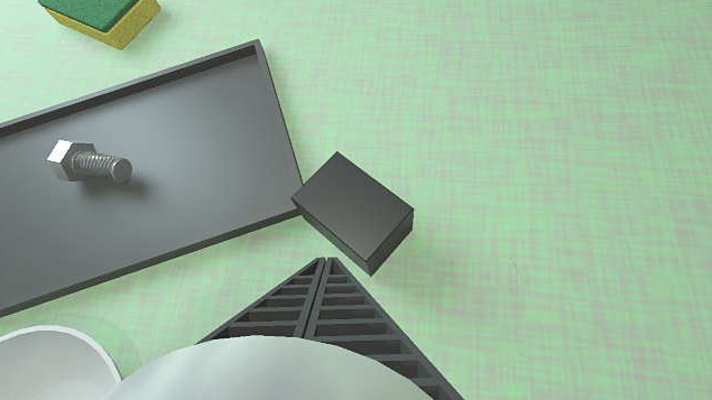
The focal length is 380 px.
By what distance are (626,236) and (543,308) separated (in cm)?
7.7

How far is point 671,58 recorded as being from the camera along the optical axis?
0.307 meters

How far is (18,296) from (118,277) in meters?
0.067

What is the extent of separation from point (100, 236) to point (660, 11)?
1.644ft

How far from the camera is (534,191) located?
27.5 centimetres

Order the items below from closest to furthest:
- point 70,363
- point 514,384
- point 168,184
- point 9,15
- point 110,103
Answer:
point 514,384
point 70,363
point 168,184
point 110,103
point 9,15

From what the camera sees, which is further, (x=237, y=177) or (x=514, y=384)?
(x=237, y=177)

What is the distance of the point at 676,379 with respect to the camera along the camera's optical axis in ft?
0.723

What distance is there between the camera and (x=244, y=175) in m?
0.303

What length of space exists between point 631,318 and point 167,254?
12.30 inches

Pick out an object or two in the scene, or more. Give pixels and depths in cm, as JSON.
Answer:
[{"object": "bolt", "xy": [86, 163], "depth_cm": 29.6}, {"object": "tray", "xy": [174, 189], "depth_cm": 30.5}, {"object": "block", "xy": [354, 212], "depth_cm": 23.8}, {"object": "sponge", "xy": [103, 16], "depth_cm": 36.2}]

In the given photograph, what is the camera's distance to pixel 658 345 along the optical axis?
0.228 meters

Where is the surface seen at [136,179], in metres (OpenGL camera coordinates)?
(-0.182, 0.017, -0.313)

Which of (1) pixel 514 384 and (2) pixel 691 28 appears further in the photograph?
(2) pixel 691 28

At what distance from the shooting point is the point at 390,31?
0.351 m

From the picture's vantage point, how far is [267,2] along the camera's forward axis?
15.18 inches

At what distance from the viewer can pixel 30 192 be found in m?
0.320

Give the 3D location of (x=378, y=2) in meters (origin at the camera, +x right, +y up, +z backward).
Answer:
(0.022, 0.192, -0.368)
